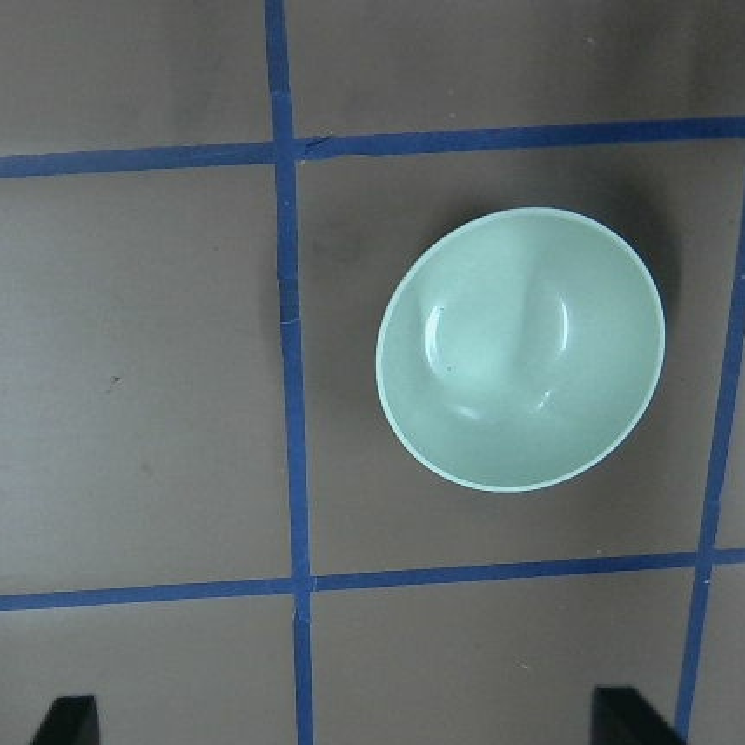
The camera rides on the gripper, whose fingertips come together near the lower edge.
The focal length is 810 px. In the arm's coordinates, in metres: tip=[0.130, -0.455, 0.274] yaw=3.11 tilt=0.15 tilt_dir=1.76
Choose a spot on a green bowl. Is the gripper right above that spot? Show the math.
Green bowl: pixel (523, 335)
Going straight down, the gripper lands at: (285, 392)
Offset right in the image ~ 0.123 m
Offset up in the image ~ 0.030 m
Image right, in the arm's axes = (cos(yaw), sin(yaw)) = (cos(3.11), sin(3.11)) = (-1.000, 0.032)
Image up, in the arm's axes = (-sin(yaw), cos(yaw)) = (-0.032, -1.000)
Move = offset right * image right + offset up * image up = 0.123 * (-1.000, 0.032) + 0.030 * (-0.032, -1.000) = (-0.124, -0.026) m
New position = tip + move = (0.130, -0.455) + (-0.124, -0.026) = (0.006, -0.481) m
Distance to move = sqrt((-0.124)**2 + (-0.026)**2) = 0.127 m
Lined up (within 0.02 m)? 0.127 >= 0.02, so no
